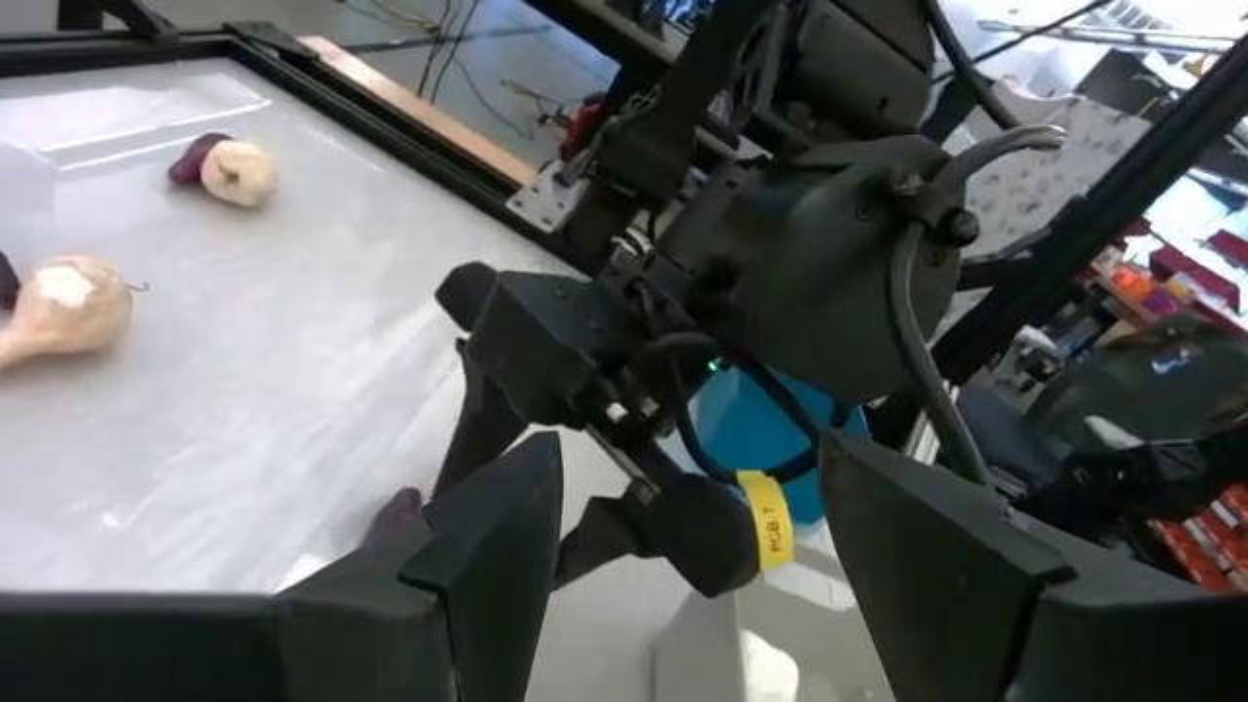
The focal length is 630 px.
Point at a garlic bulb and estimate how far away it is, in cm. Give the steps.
Location: (71, 312)
Endpoints: (53, 260), (70, 352)
Size in the image = √((70 - 53)² + (352 - 260)²) = 94 px
True size ≈ 4.0 cm
Depth = focal length × true size / size in the image = 630 × 4.0 / 94 = 26.8 cm
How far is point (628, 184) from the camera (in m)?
0.573
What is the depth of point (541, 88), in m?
3.582
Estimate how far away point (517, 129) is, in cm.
322.1
